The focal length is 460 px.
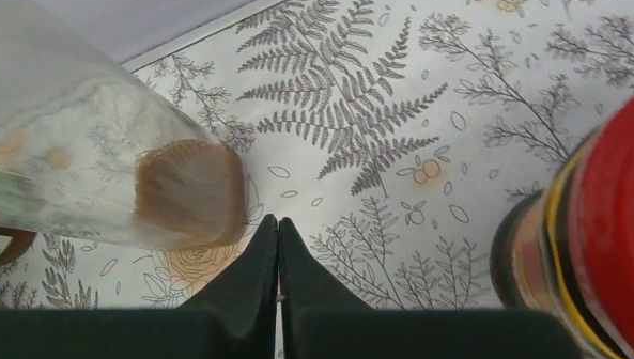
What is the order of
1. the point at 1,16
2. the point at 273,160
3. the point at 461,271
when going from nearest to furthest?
the point at 1,16 < the point at 461,271 < the point at 273,160

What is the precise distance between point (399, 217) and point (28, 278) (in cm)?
21.8

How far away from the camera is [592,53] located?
21.8 cm

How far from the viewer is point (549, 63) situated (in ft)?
0.73

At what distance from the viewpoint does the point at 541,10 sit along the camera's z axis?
0.23m

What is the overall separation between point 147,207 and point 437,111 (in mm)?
143

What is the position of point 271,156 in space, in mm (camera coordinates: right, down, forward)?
(-25, -12, 243)

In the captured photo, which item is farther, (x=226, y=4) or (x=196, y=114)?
(x=226, y=4)

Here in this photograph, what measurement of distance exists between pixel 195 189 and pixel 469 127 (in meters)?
0.13

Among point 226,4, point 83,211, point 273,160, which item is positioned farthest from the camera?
point 226,4

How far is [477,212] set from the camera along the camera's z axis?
8.42 inches

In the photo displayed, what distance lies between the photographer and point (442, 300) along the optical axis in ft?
0.69

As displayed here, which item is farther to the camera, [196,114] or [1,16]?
[196,114]

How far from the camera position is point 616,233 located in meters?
0.08

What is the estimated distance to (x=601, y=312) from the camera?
80 mm

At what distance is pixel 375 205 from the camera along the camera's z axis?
0.23 metres

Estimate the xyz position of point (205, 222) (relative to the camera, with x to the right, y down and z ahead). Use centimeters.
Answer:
(-4.9, 1.9, 20.1)

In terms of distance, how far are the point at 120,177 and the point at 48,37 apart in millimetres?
50

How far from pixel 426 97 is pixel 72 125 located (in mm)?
165

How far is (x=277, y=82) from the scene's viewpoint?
0.25 meters

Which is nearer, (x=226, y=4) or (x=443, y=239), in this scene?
(x=443, y=239)

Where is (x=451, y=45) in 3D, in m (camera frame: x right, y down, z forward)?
(0.067, -0.068, 0.235)

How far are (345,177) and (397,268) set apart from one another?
0.165 feet
